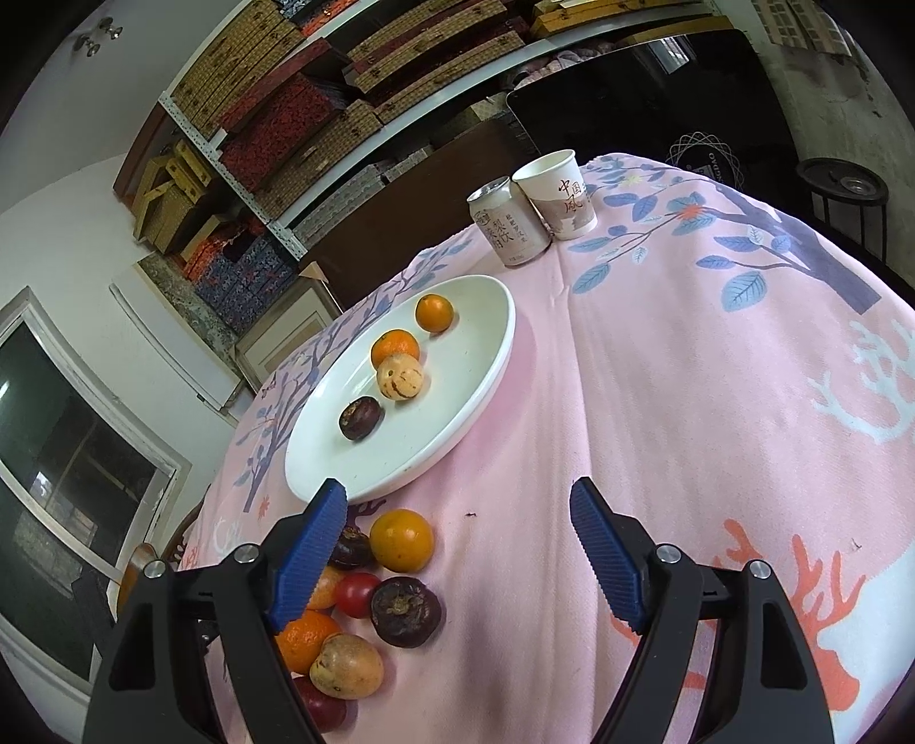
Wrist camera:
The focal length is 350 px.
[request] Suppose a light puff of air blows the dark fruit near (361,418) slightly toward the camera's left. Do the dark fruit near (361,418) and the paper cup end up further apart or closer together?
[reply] further apart
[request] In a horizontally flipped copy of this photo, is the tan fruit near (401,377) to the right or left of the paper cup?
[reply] right
